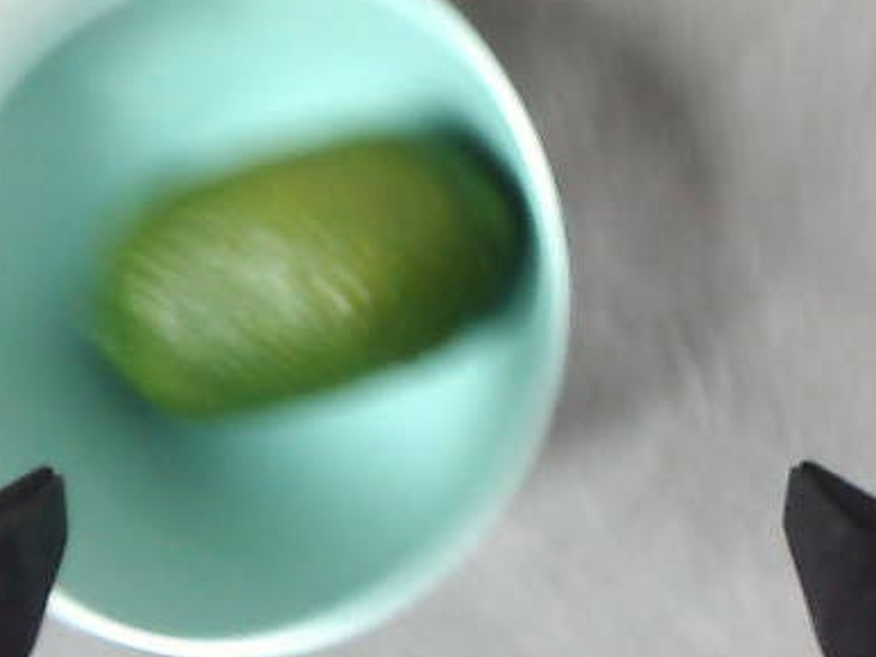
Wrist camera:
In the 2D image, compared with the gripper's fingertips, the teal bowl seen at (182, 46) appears higher.
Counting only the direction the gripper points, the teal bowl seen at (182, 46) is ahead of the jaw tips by 0.085 m.
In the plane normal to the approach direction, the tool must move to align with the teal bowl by 0.045 m left and 0.040 m up.
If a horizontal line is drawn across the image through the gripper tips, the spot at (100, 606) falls below it.
